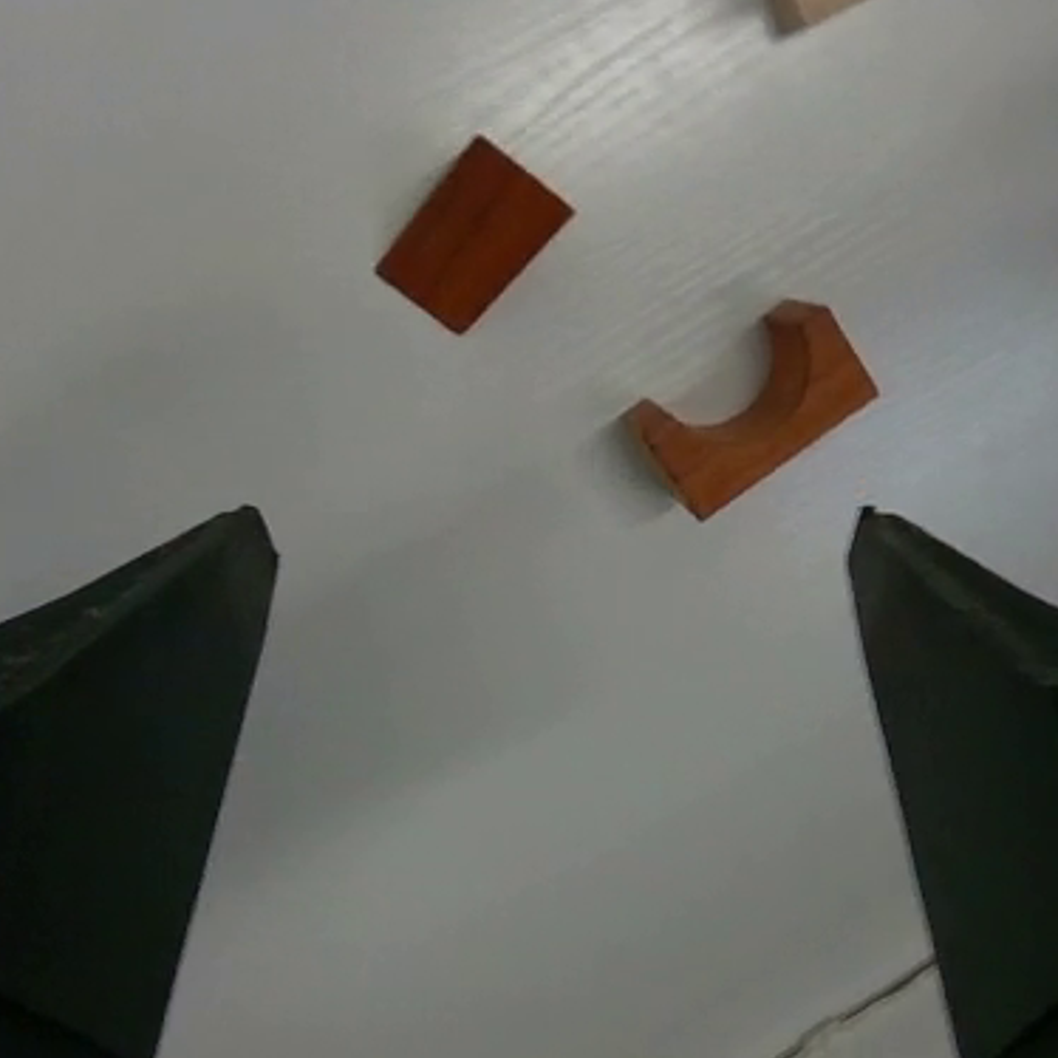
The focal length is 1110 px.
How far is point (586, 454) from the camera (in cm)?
31.3
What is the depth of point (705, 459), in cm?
29.0
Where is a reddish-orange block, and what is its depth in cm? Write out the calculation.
Location: (490, 216)
Edge pixels: (425, 201), (516, 273)
Apparent span = √((516 − 425)² + (273 − 201)²) = 116 px
Physical span ≈ 2.8 cm
Distance from the camera = focal length × physical span / apparent span = 1110 × 2.8 / 116 = 26.8 cm
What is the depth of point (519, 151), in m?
0.30
